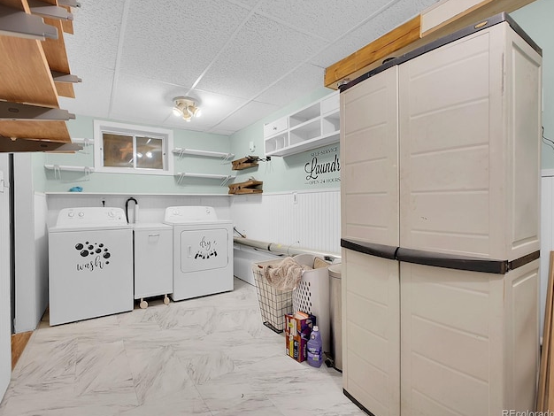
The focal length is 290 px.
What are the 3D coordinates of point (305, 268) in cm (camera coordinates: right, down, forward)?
(24, 51, 248)

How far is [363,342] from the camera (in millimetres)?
1586

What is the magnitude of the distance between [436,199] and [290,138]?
7.08 ft

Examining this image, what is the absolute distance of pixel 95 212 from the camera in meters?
3.41

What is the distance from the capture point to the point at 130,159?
164 inches

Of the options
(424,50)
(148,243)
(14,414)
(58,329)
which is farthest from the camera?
(148,243)

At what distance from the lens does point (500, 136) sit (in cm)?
107

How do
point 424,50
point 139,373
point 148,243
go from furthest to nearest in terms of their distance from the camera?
point 148,243
point 139,373
point 424,50

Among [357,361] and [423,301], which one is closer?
[423,301]

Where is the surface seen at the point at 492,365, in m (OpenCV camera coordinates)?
(0.81, 0.59, 1.11)

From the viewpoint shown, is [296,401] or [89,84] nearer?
[296,401]

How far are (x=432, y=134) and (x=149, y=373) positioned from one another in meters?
2.25

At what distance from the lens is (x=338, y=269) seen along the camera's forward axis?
2.17 meters

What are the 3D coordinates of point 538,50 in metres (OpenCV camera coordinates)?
(1.15, -0.69, 1.29)

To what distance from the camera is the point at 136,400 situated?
1.73 meters

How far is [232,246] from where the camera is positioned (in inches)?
154

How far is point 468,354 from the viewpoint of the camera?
1.17 meters

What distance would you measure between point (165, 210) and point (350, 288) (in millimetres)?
3280

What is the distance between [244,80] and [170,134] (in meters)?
2.01

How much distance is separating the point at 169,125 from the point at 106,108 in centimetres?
88

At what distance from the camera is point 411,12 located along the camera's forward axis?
1.88m

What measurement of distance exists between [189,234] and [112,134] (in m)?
1.88

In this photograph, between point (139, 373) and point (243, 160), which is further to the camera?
point (243, 160)
